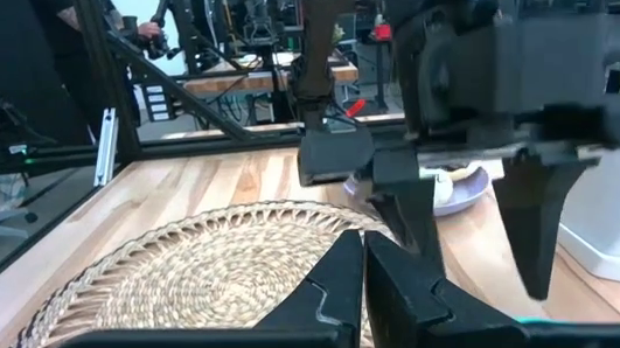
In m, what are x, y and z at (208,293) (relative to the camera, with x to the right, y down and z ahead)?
(-0.094, 0.111, 0.354)

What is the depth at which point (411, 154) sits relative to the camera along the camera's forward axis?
0.180 m

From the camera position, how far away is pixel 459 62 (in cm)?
16.7

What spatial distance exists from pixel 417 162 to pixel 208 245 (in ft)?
1.028

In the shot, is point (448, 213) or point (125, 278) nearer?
point (125, 278)

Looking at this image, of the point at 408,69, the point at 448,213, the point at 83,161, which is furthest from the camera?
the point at 83,161

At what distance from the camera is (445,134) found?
0.184m

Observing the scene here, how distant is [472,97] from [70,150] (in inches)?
34.18

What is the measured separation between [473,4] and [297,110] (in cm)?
57.6

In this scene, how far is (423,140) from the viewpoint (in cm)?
19.0

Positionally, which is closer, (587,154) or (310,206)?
(587,154)

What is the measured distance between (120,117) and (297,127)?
33.4 cm

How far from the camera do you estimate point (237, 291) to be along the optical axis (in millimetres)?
352

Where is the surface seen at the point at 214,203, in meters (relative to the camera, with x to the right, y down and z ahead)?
(-0.135, 0.043, 0.549)

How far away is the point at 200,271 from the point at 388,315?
1.117ft

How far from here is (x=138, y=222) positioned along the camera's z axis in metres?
0.519

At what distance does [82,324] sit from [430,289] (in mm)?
363

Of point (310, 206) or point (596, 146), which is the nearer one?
point (596, 146)

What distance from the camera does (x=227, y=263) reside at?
1.299ft

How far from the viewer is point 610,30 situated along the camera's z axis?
135 millimetres

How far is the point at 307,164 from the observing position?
168 mm

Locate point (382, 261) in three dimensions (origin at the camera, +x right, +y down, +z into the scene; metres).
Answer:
(0.016, 0.019, 0.083)

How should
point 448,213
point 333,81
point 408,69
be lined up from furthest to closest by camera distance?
point 333,81, point 448,213, point 408,69
